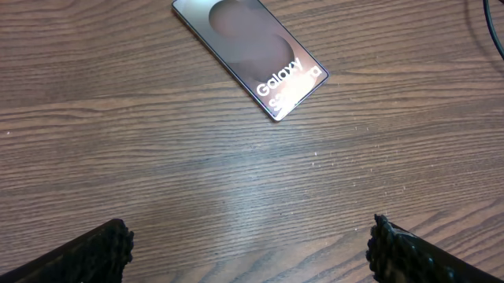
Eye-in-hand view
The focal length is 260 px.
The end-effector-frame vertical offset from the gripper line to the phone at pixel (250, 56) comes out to 4 cm up.
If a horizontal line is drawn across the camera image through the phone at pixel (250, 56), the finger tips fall below it.
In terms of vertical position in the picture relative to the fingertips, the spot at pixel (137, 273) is further down.
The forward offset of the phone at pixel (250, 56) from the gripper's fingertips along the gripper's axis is 20 cm.
